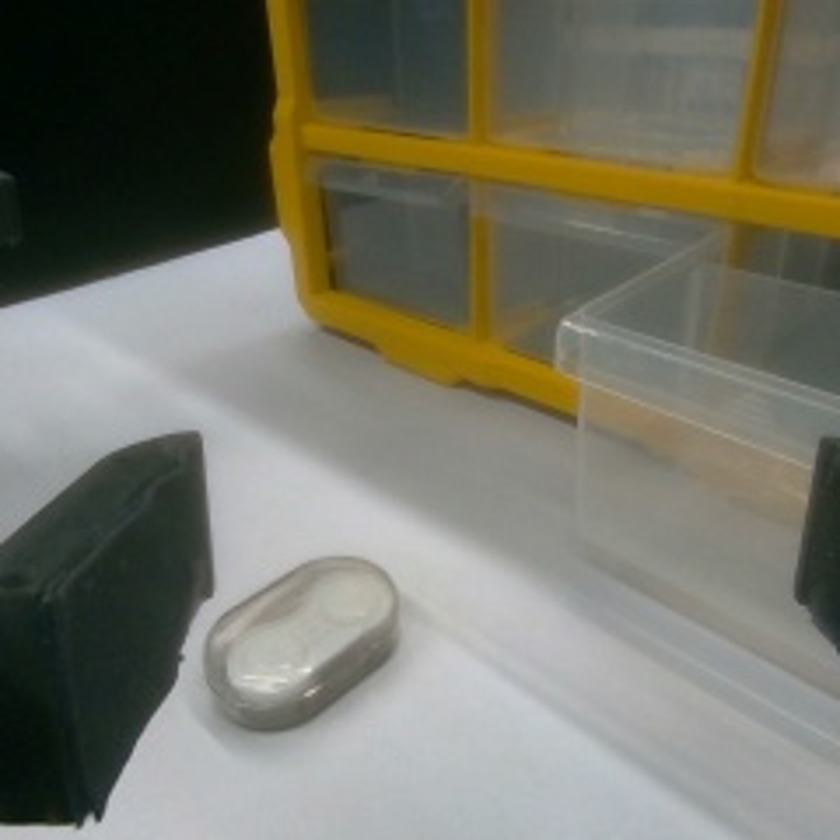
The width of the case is 1.6 in.
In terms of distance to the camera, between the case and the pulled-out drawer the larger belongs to the case.
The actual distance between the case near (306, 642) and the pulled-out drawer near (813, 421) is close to 5.8 in.
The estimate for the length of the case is 2.5 in.
